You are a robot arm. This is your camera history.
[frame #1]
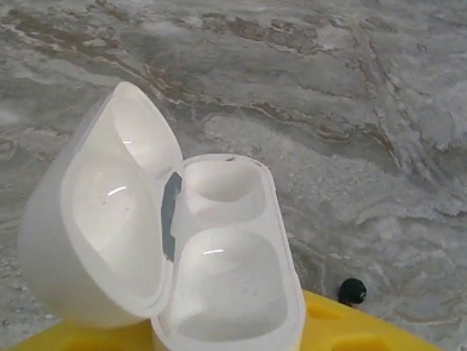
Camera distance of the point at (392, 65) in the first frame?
Approx. 19 in.
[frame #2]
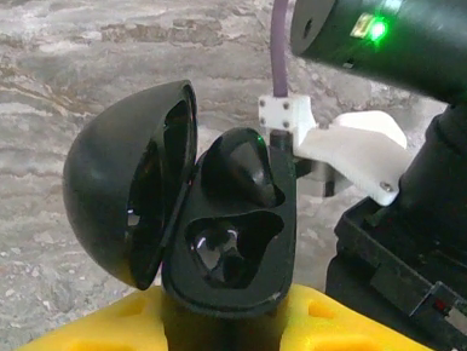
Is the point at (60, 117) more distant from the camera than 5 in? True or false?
True.
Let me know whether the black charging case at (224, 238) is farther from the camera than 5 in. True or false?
False.
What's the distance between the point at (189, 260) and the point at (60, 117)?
Approx. 11 in.
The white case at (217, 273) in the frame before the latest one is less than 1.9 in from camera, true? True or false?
False.
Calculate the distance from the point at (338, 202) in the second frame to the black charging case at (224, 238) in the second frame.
Approx. 11 in.
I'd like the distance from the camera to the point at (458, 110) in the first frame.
Approx. 19 in.
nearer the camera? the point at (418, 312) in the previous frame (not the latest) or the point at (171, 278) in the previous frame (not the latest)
The point at (171, 278) in the previous frame (not the latest).
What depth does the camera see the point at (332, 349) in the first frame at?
Approx. 3 in.
